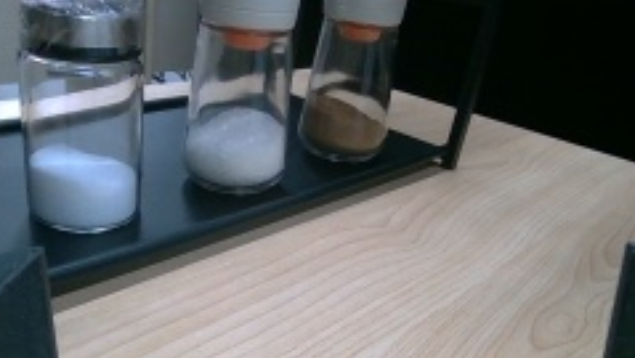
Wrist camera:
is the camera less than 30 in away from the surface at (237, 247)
Yes
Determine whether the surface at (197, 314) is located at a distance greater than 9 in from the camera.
Yes
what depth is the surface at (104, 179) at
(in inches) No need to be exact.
Estimated at 13 in.
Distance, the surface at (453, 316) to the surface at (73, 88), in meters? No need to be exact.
Straight line: 0.25 m.
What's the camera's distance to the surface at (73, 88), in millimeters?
The camera is 305 mm from the surface at (73, 88).
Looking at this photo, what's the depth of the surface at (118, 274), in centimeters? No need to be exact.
About 32 cm from the camera.
